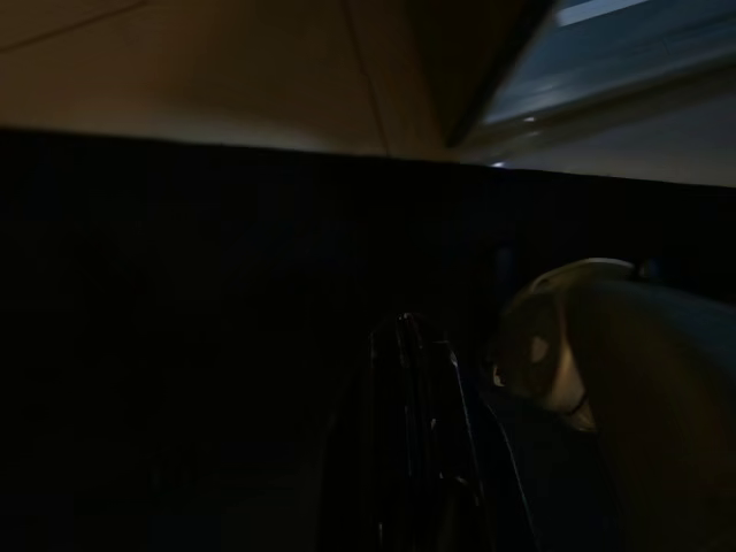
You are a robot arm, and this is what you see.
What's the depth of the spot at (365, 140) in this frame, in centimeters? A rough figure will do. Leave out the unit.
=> 63
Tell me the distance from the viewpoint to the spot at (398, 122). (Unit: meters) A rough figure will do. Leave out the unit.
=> 0.63
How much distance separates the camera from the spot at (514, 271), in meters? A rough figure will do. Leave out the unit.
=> 0.62
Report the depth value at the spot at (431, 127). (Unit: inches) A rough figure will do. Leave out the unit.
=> 25
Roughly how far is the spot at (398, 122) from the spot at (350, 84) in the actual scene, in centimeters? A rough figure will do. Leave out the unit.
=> 9
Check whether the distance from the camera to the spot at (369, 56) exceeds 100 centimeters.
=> nope
